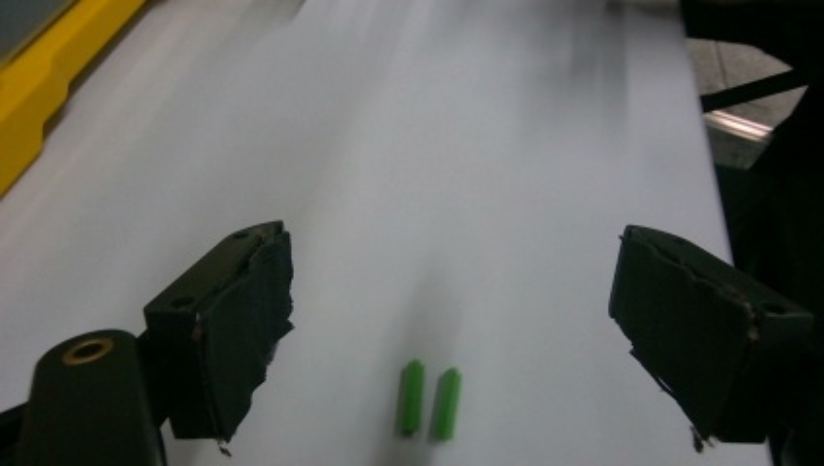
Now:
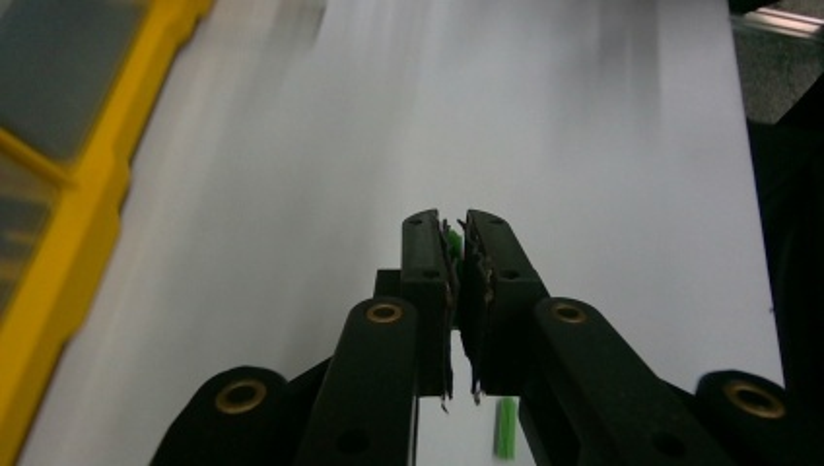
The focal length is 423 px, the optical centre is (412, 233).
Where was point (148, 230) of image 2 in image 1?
[75, 155]
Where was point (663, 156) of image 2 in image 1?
[630, 159]
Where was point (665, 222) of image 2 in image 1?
[631, 218]
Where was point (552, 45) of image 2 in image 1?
[527, 53]
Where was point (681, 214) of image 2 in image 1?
[646, 213]
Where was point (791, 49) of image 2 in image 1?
[744, 149]
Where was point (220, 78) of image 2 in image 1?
[191, 32]
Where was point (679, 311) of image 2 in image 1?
hidden
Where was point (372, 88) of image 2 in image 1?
[345, 62]
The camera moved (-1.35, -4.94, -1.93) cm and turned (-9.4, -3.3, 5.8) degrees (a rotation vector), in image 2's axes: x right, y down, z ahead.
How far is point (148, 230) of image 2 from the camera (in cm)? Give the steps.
In image 1: (75, 155)
Lens distortion: small
With the camera's turn undone = (75, 155) rotated by (9.4, 3.3, -5.8) degrees = (92, 119)
Parallax in y = 119 - 230 = -111 px
Pixels from centre = 119 - 233 = -114 px
Depth = (focal length * move down - pixels from centre * move ahead) / parallax = (423 * (-4.94) - (-114) * (-1.93)) / (-111) = (-2089.62 - 220.02) / (-111) = -2309.64 / (-111) = 20.8 cm
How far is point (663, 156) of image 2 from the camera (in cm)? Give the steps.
In image 1: (630, 159)
Lens distortion: small
With the camera's turn undone = (630, 159) rotated by (9.4, 3.3, -5.8) degrees = (661, 56)
Parallax in y = 56 - 156 = -100 px
Pixels from centre = 56 - 233 = -177 px
Depth = (focal length * move down - pixels from centre * move ahead) / parallax = (423 * (-4.94) - (-177) * (-1.93)) / (-100) = (-2089.62 - 341.61) / (-100) = -2431.23 / (-100) = 24.3 cm
